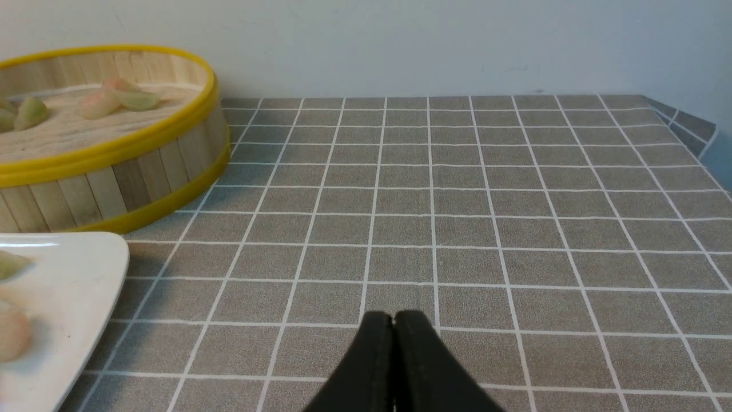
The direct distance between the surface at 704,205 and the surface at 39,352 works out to 46.3 centimeters.
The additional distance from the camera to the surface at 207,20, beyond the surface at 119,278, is 23.7 centimeters.
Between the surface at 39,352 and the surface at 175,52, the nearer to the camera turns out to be the surface at 39,352.
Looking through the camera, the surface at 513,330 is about 30.4 centimeters away.
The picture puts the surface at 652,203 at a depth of 40.1 centimeters.
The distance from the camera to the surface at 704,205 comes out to 39.7 centimeters.
